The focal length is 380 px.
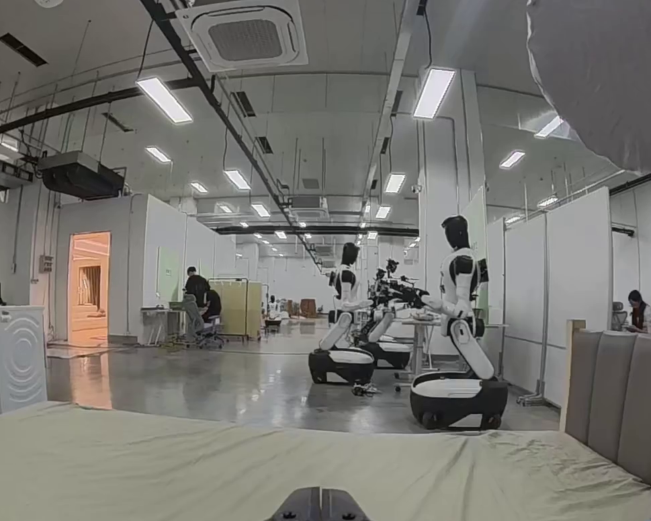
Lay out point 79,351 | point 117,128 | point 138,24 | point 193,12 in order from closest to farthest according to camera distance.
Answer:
point 193,12 → point 138,24 → point 79,351 → point 117,128

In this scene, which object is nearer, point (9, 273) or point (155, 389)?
point (155, 389)

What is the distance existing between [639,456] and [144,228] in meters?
8.079

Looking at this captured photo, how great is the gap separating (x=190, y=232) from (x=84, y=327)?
10.670 feet

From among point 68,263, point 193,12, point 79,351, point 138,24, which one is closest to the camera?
point 193,12

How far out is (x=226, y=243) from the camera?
343.62 inches

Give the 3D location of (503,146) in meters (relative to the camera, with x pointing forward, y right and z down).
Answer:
(8.285, 4.139, -2.824)

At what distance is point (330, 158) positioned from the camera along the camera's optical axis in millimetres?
9334

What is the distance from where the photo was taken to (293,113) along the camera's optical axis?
7.916 m

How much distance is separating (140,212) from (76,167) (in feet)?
5.627

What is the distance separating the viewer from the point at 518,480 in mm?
709

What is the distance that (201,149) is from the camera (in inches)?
350.65

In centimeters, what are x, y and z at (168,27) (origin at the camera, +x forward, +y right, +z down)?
(331.9, -154.1, -245.6)

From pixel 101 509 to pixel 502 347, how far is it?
447.0cm

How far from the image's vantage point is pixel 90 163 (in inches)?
247.22

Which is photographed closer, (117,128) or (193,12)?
(193,12)

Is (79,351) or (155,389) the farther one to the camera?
(79,351)

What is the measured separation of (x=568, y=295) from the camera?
9.209ft

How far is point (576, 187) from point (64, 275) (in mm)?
12806

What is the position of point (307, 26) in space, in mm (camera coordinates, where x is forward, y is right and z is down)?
(5618, -266, -3857)

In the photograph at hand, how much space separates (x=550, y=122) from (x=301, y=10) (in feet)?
18.493

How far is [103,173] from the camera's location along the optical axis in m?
6.766

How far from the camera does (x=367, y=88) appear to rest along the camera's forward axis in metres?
7.314
